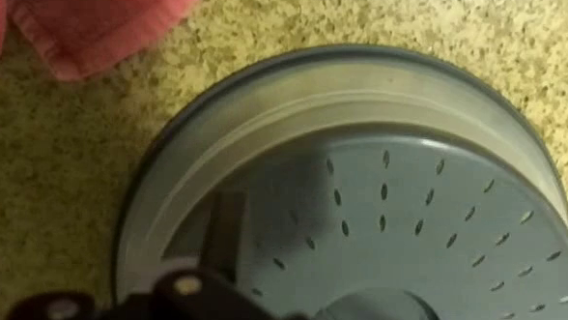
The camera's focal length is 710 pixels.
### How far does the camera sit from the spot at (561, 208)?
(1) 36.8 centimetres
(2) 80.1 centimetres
1

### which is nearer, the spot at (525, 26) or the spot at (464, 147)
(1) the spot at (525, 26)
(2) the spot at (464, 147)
2

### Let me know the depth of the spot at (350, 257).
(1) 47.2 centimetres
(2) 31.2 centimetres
2

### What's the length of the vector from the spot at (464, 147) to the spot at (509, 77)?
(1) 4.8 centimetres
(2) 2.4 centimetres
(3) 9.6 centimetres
3

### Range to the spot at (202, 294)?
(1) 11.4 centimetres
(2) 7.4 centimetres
1

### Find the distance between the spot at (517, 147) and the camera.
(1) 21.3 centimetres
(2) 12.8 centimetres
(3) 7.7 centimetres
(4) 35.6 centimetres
4

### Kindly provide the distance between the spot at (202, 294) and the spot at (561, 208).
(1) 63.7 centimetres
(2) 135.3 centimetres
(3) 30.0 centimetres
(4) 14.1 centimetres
3

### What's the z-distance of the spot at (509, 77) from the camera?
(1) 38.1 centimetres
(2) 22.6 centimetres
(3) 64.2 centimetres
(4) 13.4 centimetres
1

